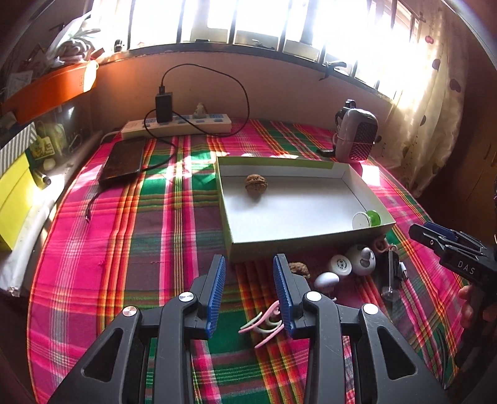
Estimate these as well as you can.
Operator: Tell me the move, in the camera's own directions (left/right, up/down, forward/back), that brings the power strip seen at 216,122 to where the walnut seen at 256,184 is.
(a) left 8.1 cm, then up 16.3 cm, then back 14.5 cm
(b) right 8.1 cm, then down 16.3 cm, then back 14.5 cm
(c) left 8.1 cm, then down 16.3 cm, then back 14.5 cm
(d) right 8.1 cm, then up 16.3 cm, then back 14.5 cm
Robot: (b)
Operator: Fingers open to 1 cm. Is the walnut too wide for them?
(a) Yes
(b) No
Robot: (a)
